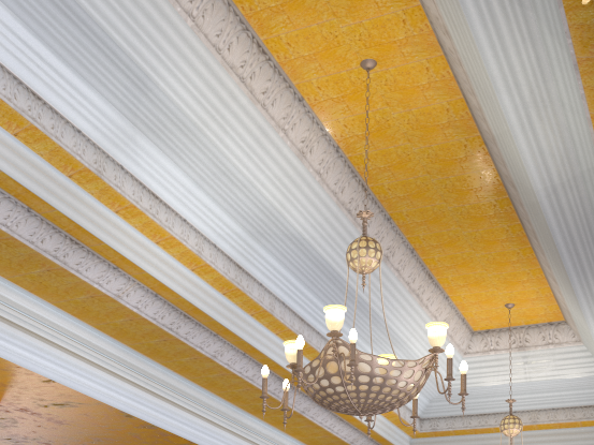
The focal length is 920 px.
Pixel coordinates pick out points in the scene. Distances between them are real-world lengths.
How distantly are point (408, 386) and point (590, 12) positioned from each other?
183 cm

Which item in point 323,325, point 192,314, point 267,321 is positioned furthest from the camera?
point 323,325

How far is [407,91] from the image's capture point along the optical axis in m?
5.92

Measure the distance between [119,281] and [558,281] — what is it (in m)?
3.77

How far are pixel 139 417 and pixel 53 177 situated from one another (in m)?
2.14

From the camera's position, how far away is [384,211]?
23.8 ft

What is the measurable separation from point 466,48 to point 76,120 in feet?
6.58

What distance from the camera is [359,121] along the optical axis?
6.21 metres

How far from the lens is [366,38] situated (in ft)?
18.0

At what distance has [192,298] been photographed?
6222 millimetres

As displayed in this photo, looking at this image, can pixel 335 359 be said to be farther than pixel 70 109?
No

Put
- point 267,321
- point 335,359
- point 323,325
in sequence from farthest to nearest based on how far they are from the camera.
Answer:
1. point 323,325
2. point 267,321
3. point 335,359

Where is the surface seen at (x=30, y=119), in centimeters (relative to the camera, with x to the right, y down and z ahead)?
(-131, -49, 471)

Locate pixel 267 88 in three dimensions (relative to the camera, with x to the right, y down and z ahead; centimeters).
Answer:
(-18, -75, 571)

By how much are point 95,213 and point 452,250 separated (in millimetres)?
3503

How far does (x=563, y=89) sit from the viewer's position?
16.1 feet

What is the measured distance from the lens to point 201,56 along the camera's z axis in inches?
205

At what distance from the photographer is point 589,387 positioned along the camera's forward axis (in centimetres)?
943

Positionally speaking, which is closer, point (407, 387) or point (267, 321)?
point (407, 387)

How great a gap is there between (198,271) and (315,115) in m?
1.23

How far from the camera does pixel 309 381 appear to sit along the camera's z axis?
186 inches

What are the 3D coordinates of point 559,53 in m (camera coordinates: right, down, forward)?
(1.18, -0.73, 4.61)

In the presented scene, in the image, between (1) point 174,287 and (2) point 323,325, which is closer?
(1) point 174,287
